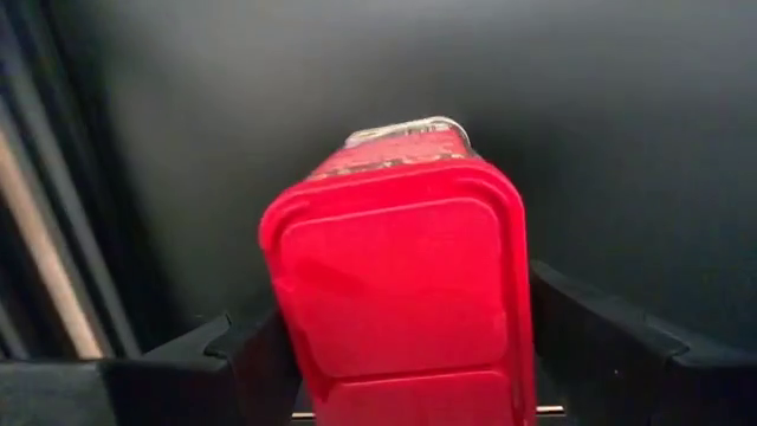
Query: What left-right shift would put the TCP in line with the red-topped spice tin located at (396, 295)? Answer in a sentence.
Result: It's 0.7 cm left.
